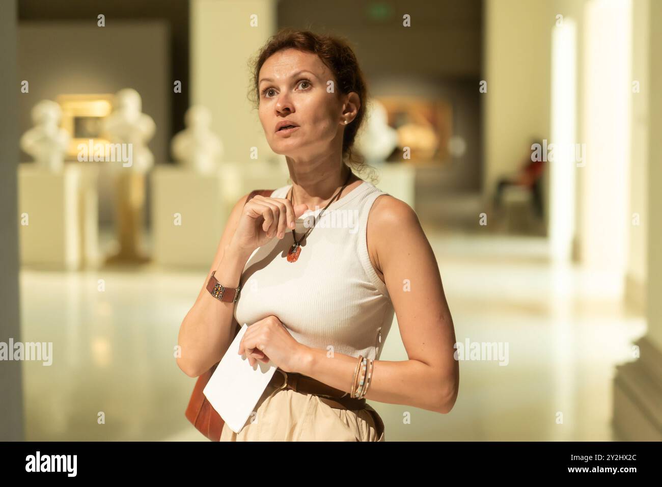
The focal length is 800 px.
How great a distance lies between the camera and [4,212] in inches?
133

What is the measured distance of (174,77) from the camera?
63.5ft

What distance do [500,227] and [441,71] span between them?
8177 millimetres

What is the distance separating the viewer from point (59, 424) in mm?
4645

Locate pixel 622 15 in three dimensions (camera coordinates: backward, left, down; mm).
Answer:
(-11523, -4226, -3303)

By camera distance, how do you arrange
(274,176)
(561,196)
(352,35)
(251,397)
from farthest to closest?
1. (352,35)
2. (561,196)
3. (274,176)
4. (251,397)

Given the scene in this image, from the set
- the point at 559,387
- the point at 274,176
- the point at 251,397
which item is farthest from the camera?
the point at 274,176

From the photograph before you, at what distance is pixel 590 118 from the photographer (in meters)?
12.1

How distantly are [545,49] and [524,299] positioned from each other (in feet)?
40.4

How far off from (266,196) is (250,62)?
50cm

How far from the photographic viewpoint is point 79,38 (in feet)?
58.1

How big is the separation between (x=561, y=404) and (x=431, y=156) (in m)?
23.1

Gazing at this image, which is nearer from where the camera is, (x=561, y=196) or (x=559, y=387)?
(x=559, y=387)

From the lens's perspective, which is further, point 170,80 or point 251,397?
point 170,80

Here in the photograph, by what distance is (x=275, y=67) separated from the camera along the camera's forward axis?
1.86 meters

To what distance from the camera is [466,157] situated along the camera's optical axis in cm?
2662

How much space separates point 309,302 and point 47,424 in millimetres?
3338

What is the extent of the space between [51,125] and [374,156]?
16.7 ft

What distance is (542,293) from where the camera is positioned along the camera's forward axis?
29.7 feet

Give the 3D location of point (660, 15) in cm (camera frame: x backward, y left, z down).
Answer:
(-409, -170, -117)

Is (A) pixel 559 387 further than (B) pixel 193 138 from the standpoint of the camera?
No

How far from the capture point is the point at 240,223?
74.4 inches

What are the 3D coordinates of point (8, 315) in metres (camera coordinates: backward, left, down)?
(-3.42, 1.39, 0.31)
